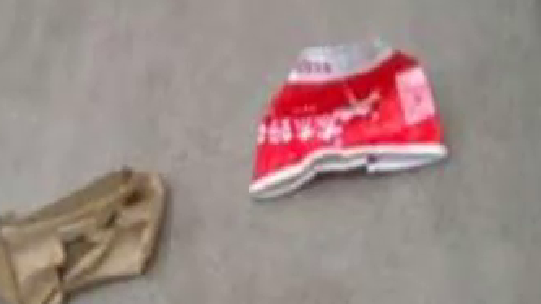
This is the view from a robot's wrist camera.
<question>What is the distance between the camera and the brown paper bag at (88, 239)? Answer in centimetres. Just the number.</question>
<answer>70.7</answer>
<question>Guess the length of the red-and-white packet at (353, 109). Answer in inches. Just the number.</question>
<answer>5.8</answer>
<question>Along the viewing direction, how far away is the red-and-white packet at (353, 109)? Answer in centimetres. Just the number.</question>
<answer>68.6</answer>
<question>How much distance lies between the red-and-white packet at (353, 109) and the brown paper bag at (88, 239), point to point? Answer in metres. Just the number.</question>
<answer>0.244</answer>
